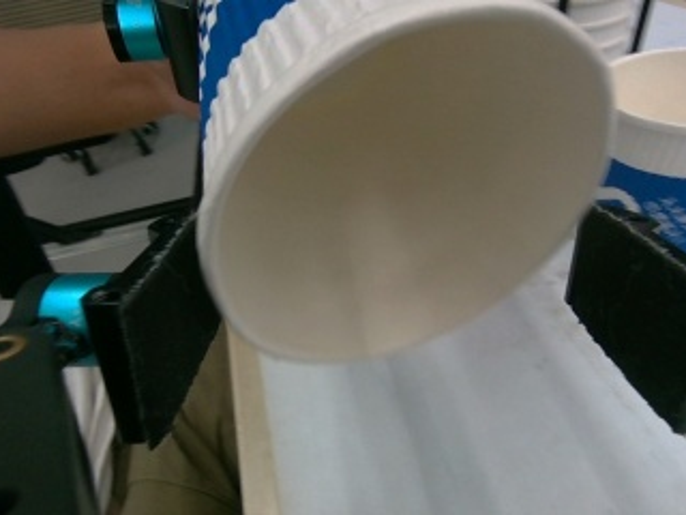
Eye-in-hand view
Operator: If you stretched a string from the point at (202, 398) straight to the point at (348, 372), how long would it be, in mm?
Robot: 166 mm.
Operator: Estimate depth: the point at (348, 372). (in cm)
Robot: 21.9 cm.
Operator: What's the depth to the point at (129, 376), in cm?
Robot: 7.2 cm.
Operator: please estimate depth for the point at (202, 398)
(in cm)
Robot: 33.9 cm.
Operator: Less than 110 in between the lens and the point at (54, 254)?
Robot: Yes.
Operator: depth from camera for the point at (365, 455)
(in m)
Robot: 0.187 m.
